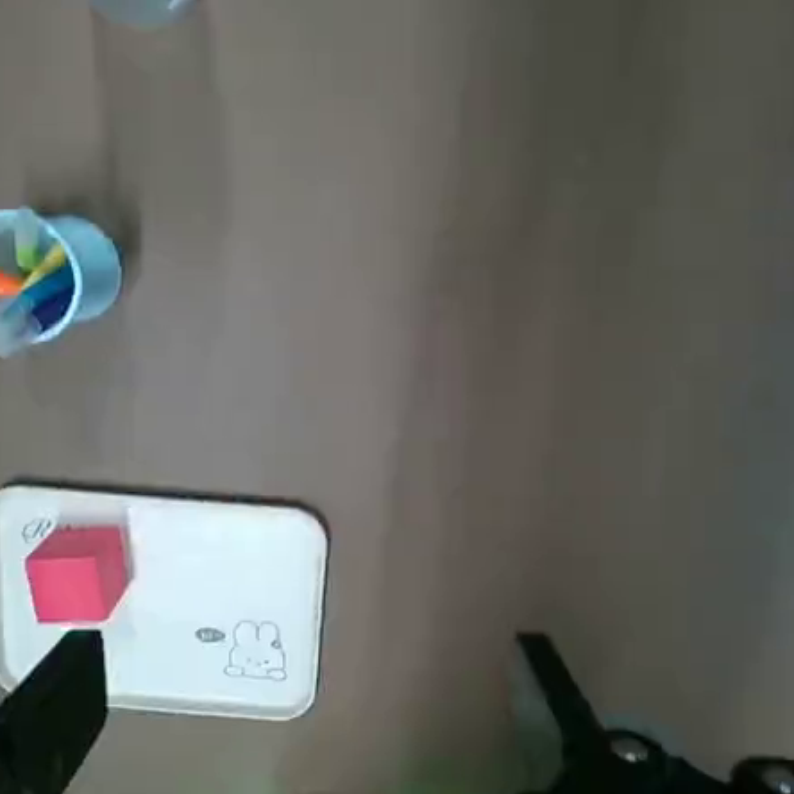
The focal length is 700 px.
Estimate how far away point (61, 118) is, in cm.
53.7
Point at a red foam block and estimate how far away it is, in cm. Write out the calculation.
Location: (77, 576)
Edge pixels: (25, 575), (127, 575)
Span in pixels = 127 - 25 = 102 px
Real span ~ 8.4 cm
Depth = focal length * real span / span in pixels = 700 * 8.4 / 102 = 57.6 cm
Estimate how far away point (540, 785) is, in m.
0.105
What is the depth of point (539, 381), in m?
0.589
